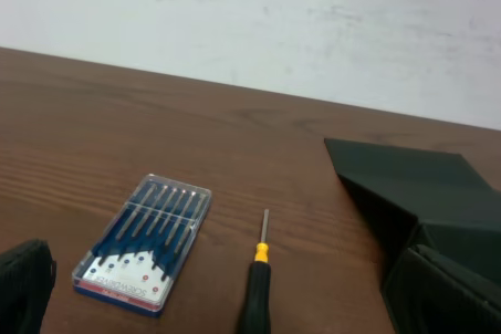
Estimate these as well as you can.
How far to the left or right of where the gripper is pointing is the black-handled screwdriver? -> 21 mm right
Say the depth of the black-handled screwdriver. -> 257 mm
How far is the black-handled screwdriver from the tool's pointing line, up or down, in the wrist camera image? -> 150 mm down
